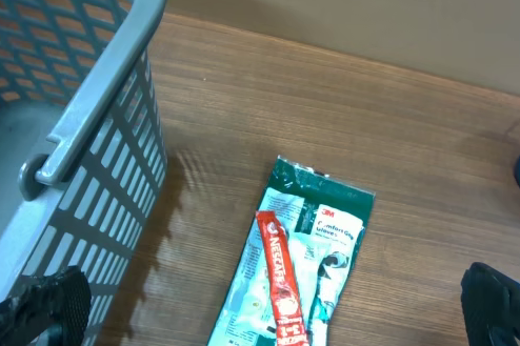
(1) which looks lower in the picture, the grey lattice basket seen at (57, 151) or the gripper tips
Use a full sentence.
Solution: The gripper tips are lower in the picture.
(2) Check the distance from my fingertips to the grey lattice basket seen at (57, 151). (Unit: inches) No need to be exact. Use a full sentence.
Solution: Measured from the fingertips, the grey lattice basket is 5 inches away.
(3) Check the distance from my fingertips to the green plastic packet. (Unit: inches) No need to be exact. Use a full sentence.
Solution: Measured from the fingertips, the green plastic packet is 13 inches away.
